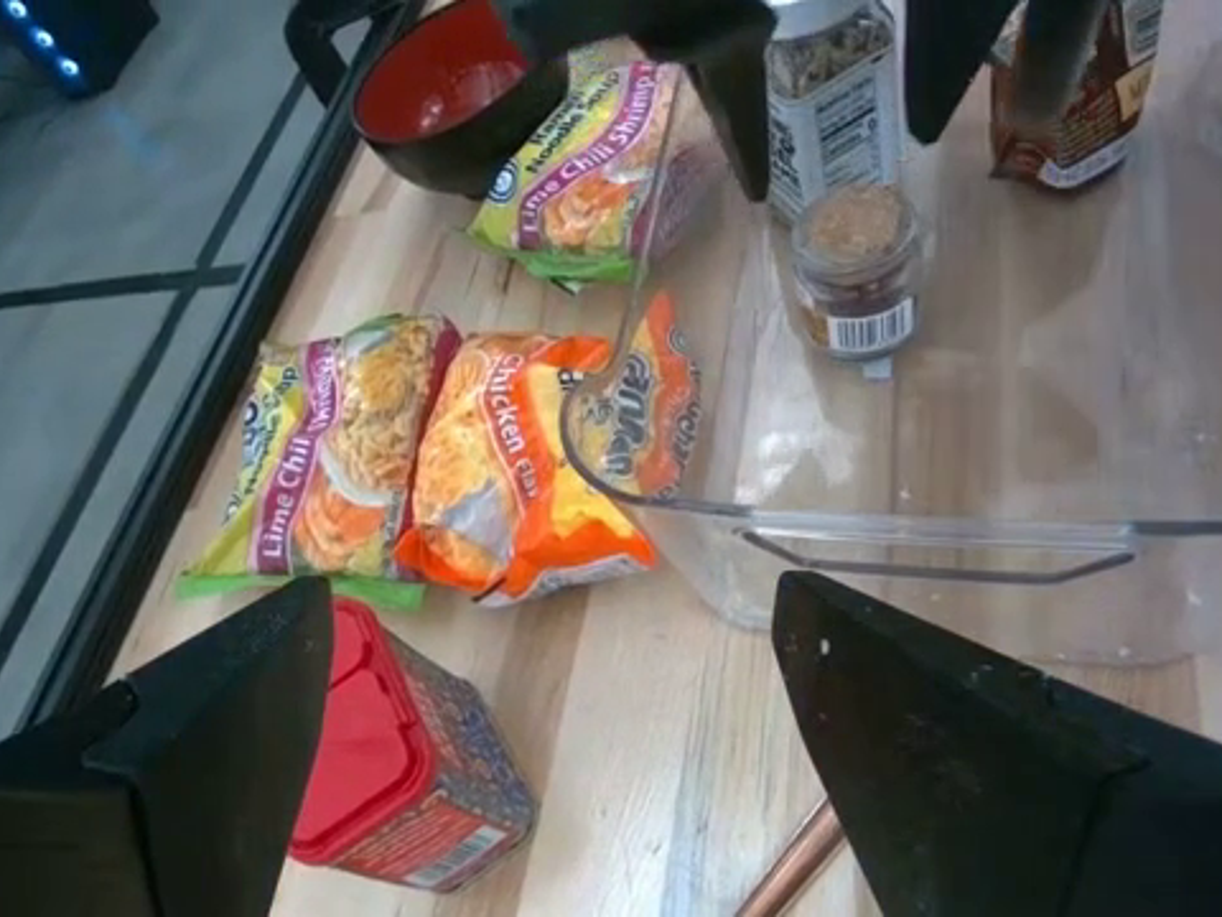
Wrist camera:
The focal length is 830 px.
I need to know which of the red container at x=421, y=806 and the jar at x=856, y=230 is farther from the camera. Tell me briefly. the jar
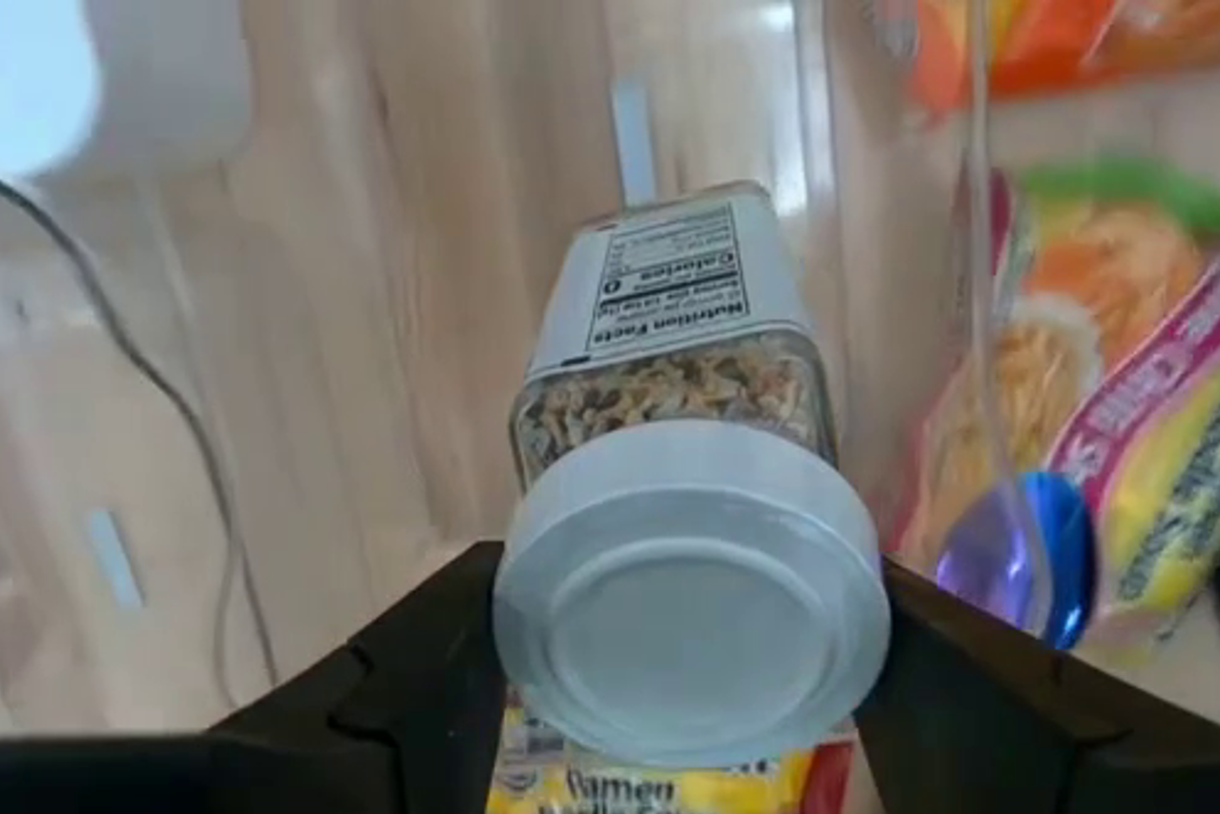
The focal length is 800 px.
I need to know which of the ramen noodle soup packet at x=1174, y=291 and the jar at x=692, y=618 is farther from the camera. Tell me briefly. the ramen noodle soup packet
